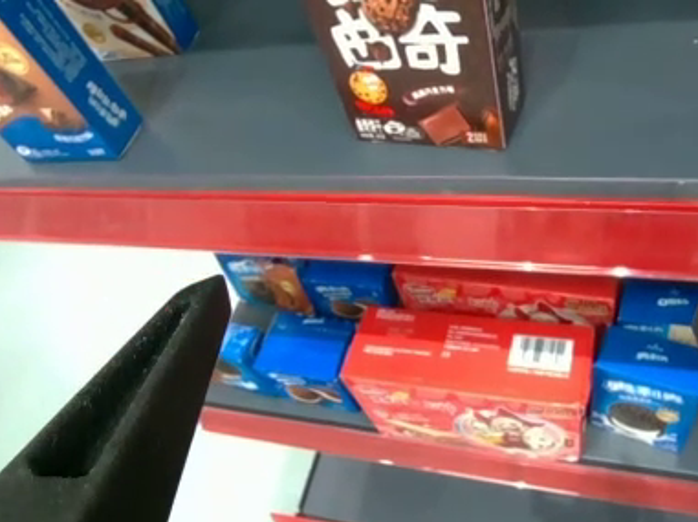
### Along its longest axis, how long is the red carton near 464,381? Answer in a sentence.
I'd say 239 mm.

